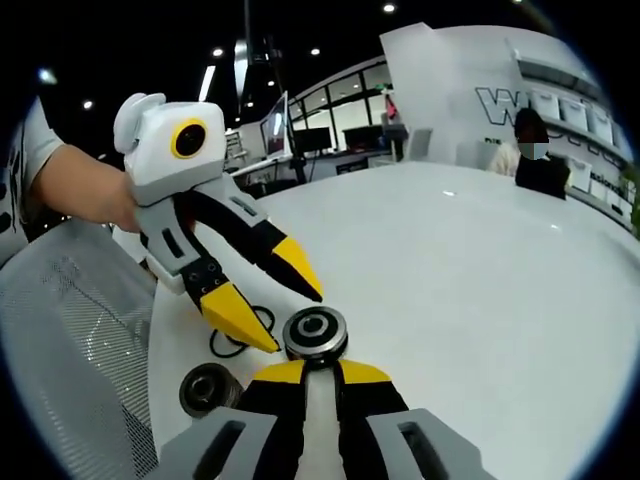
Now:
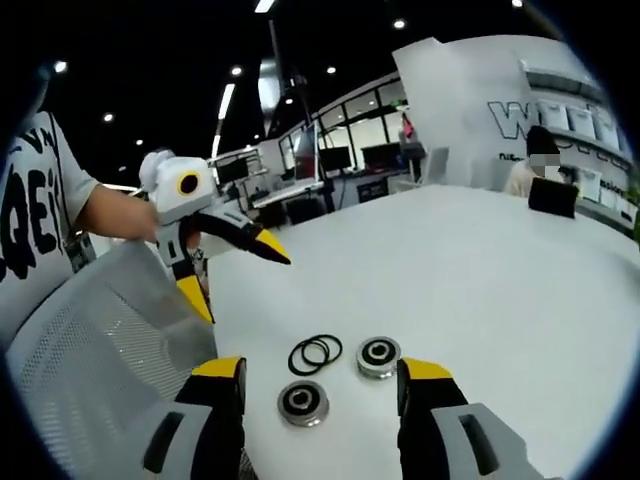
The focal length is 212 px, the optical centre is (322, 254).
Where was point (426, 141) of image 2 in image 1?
[409, 122]
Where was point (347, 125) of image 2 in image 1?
[330, 108]
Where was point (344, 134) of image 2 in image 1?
[326, 116]
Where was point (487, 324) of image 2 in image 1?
[475, 298]
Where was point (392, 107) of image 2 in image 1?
[377, 91]
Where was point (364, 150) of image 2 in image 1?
[346, 132]
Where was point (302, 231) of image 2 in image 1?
[266, 203]
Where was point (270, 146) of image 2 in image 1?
[251, 129]
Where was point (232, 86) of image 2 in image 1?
[213, 68]
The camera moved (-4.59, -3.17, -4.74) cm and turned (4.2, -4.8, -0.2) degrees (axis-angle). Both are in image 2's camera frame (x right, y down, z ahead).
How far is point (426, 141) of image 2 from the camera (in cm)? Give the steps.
In image 1: (409, 122)
Lens distortion: too large to triangulate
Depth by eye ~ 192.9 cm
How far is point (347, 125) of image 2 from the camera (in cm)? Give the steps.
In image 1: (330, 108)
Lens distortion: too large to triangulate
Depth by eye ~ 337.2 cm
